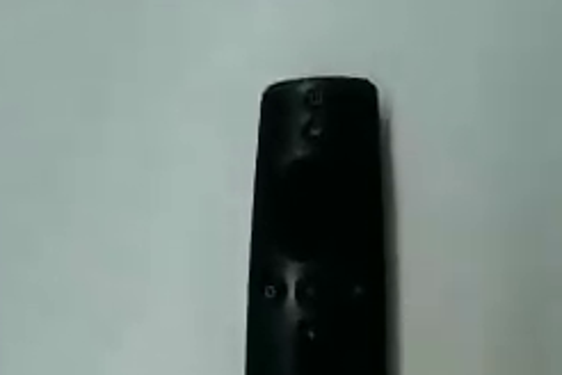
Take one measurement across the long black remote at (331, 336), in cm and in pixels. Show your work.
Actual size: about 3.5 cm
Edges: (247, 336), (387, 336)
Size in pixels = 387 - 247 = 140 px
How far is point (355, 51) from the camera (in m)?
0.171
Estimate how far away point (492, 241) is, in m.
0.141
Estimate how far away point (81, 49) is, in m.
0.188
